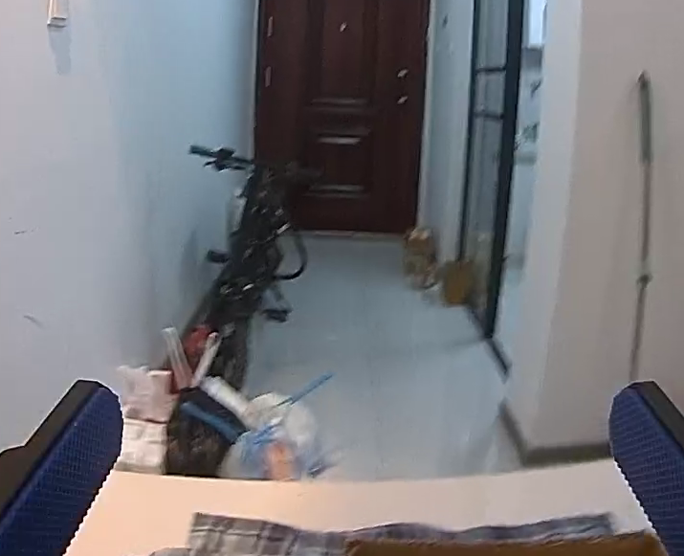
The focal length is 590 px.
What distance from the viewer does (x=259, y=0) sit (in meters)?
3.740

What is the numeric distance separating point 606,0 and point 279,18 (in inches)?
115.47

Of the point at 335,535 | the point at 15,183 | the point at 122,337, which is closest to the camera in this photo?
the point at 335,535

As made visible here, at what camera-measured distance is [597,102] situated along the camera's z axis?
1382 millimetres

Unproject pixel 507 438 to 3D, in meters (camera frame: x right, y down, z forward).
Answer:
(0.551, 0.553, 1.891)

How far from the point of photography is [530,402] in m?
1.733

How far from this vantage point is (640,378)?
1.613m

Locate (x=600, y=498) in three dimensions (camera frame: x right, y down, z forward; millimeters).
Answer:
(250, 224, 515)

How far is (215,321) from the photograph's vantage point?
2.037 m

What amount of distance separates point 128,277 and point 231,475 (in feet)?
2.334

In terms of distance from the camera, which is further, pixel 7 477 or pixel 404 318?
pixel 404 318

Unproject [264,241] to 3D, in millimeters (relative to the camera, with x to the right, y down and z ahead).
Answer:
(-326, -150, 2461)

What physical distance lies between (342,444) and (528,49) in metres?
1.699

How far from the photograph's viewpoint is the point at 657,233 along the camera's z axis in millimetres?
1482

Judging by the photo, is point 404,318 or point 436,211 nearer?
point 404,318

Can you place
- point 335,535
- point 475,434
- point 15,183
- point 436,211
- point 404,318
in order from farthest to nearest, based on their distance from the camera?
point 436,211 > point 404,318 > point 475,434 > point 15,183 > point 335,535

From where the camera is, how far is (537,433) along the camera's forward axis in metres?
1.686

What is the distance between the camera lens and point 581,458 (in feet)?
5.620

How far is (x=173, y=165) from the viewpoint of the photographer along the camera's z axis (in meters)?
2.190

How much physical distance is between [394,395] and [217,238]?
1376 millimetres

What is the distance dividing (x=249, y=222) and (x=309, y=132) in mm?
1952

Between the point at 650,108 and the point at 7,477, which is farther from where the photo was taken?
the point at 650,108

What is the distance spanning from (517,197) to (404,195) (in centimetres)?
175.2
